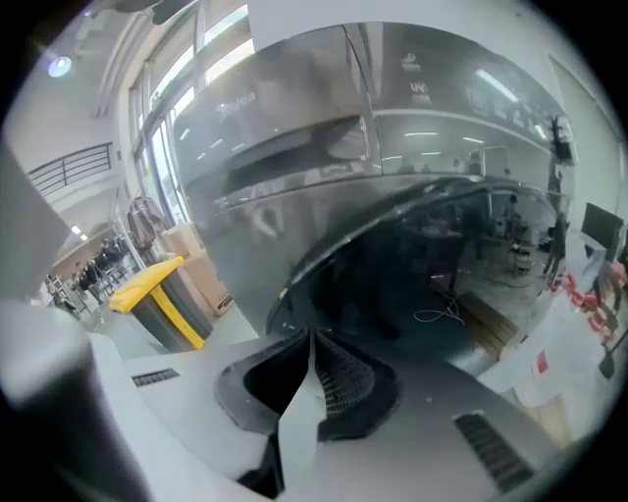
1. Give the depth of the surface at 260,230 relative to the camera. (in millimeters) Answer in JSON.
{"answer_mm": 130}
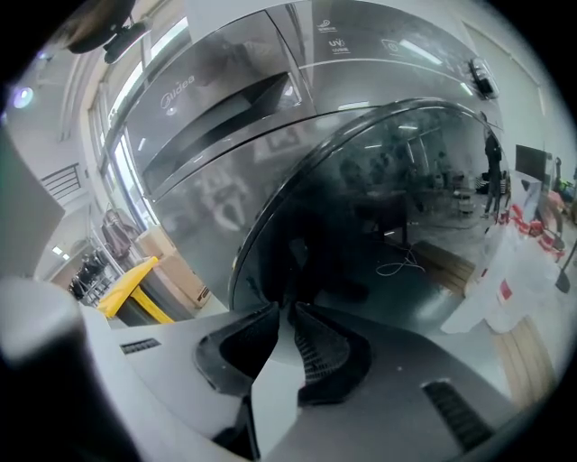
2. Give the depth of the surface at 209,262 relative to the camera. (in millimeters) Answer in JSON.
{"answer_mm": 151}
